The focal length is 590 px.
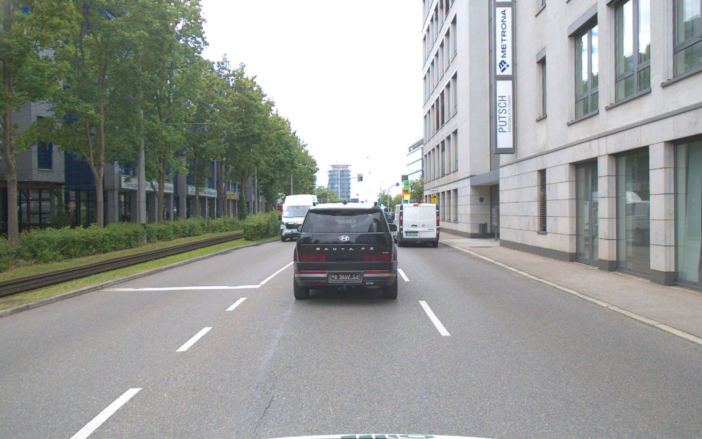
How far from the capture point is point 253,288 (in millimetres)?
12895

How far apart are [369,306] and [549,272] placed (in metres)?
6.66

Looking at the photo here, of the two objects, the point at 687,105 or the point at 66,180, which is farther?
the point at 66,180

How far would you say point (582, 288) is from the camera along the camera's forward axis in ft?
38.9

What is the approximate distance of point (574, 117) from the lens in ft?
56.9

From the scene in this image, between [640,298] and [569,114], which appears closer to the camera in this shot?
[640,298]

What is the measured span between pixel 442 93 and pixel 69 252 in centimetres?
2910

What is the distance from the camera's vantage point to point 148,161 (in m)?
31.2

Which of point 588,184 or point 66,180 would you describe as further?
point 66,180

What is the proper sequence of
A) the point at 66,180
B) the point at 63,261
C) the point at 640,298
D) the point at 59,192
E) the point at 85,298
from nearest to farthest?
1. the point at 640,298
2. the point at 85,298
3. the point at 63,261
4. the point at 59,192
5. the point at 66,180

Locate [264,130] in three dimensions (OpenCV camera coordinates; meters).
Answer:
(-8.86, -7.88, 56.82)

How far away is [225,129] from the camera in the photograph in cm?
4384

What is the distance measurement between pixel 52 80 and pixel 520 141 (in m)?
17.0

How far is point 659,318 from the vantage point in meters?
8.49

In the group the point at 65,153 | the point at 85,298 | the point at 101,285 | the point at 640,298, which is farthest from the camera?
the point at 65,153

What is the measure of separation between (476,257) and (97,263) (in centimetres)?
1378

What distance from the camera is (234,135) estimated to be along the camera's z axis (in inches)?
1851

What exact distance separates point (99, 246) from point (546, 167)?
17.1 metres

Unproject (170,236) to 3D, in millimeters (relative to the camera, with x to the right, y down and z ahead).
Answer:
(-10257, 1069, 32548)

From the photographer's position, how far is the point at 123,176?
38.9m

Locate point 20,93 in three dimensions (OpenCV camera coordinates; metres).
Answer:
(-12.13, -4.19, 21.27)

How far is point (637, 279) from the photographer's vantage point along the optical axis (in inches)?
498

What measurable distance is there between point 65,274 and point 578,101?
644 inches
